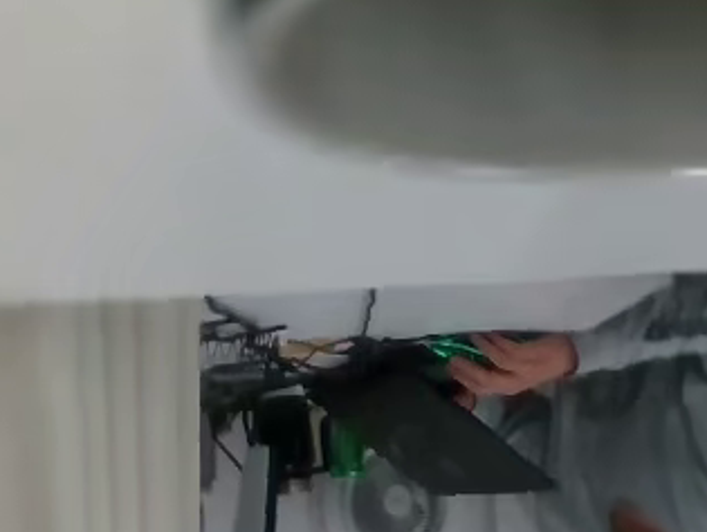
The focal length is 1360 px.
the spot at pixel column 324, row 252 observed depth:
64 cm
farther of the spot at pixel column 497, row 501 and the spot at pixel column 301, row 425:
The spot at pixel column 497, row 501
farther from camera (the spot at pixel column 508, row 292 vs the spot at pixel column 261, row 468):
The spot at pixel column 261, row 468
the spot at pixel column 497, row 501–the spot at pixel column 301, row 425 distance:
96 cm
range to the spot at pixel column 674, row 351:
168 cm
the spot at pixel column 7, row 333 depth value:
76 cm
straight-line distance the spot at pixel column 7, row 333 to the spot at pixel column 324, row 252:
22 cm
